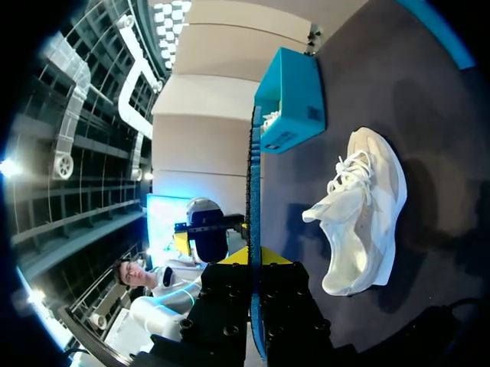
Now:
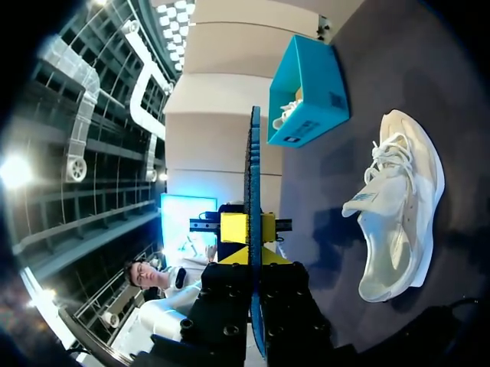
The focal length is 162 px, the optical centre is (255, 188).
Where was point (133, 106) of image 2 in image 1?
[121, 103]
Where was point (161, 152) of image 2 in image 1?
[147, 151]
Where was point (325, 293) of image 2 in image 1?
hidden
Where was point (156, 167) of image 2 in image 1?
[142, 166]
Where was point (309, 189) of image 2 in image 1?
[287, 194]
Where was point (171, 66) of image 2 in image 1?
[161, 63]
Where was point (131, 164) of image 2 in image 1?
[116, 162]
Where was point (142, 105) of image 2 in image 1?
[130, 103]
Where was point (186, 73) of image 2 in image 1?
[176, 73]
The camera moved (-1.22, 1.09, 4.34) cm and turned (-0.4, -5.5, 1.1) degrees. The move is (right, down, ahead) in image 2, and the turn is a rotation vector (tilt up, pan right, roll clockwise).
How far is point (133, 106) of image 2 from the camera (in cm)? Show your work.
In image 1: (121, 103)
Lens distortion: too large to triangulate
Estimated depth ≈ 378.0 cm
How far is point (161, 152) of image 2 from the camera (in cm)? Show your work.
In image 1: (147, 151)
Lens distortion: too large to triangulate
Estimated depth ≈ 631.1 cm
